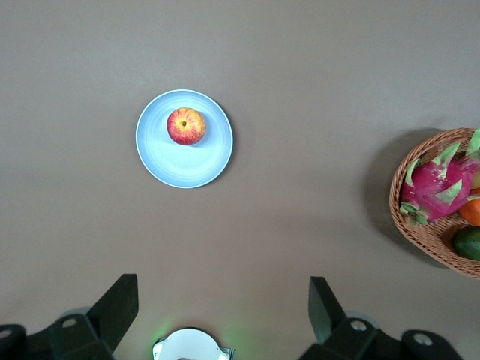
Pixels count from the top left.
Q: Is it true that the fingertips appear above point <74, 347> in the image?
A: Yes.
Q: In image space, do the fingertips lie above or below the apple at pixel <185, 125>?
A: In the image, the fingertips are below the apple at pixel <185, 125>.
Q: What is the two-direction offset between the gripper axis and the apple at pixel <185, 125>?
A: The gripper should go 95 millimetres to the left and 135 millimetres up.
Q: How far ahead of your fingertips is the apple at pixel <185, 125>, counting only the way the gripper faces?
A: About 387 millimetres along the axis.
